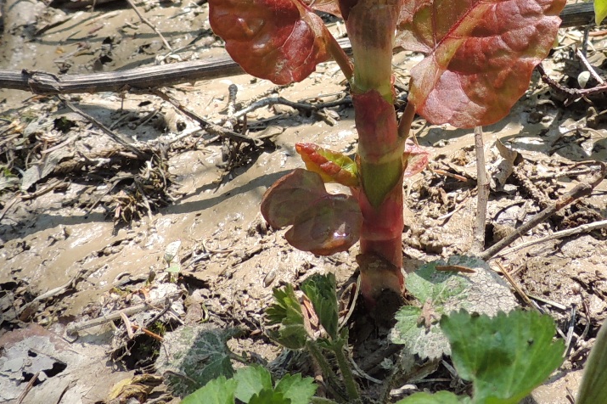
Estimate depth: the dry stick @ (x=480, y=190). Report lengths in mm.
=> 368 millimeters.
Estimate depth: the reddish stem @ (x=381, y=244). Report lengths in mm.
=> 314 millimeters.
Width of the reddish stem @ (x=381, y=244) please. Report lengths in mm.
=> 16 millimeters.
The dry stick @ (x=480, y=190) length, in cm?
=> 5 centimeters.
